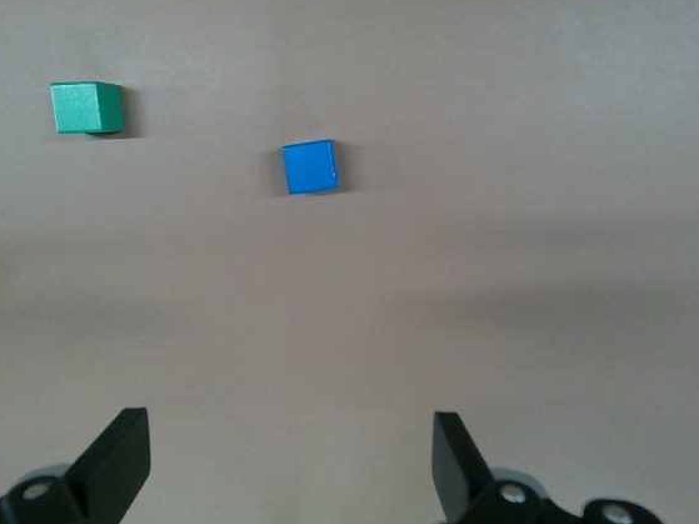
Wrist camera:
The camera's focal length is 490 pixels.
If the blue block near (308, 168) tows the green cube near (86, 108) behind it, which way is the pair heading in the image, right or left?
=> right
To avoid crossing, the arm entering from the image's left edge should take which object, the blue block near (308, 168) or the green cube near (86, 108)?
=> the green cube
